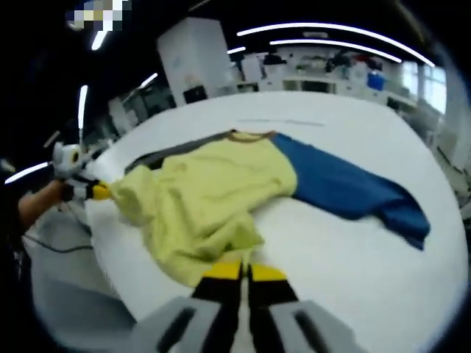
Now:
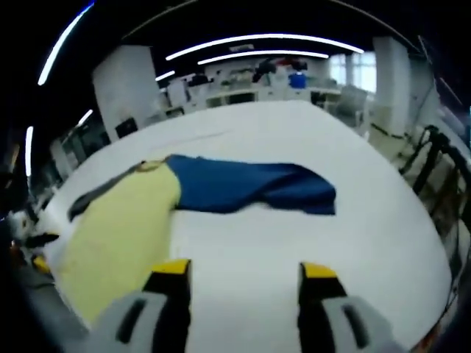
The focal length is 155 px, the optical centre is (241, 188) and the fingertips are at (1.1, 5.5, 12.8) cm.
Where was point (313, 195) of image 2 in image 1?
[416, 227]
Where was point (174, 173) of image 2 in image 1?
[283, 154]
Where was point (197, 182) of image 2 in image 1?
[312, 173]
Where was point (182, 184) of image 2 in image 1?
[296, 170]
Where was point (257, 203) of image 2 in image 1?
[373, 218]
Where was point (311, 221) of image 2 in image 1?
[413, 254]
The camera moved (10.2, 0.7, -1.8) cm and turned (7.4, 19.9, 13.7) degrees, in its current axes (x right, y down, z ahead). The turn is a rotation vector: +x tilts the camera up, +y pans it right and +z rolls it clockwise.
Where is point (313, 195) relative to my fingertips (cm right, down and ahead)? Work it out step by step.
Same point in image 1: (416, 227)
Lens distortion: too large to triangulate
Depth ~ 18.5 cm
Right of the camera ~ 9.5 cm
Down from the camera ~ 0.8 cm
From the fingertips = (right, down, depth) - fingertips = (9.5, 0.8, 18.5) - (1.1, 5.5, 12.8) = (8.4, -4.7, 5.7) cm
Between the fingers? no
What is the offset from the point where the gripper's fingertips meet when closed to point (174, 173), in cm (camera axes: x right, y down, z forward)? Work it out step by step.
Same point in image 1: (283, 154)
Lens distortion: too large to triangulate
Depth ~ 28.3 cm
Right of the camera ~ -13.2 cm
Down from the camera ~ -3.0 cm
From the fingertips = (right, down, depth) - fingertips = (-13.2, -3.0, 28.3) - (1.1, 5.5, 12.8) = (-14.3, -8.5, 15.5) cm
Between the fingers? no
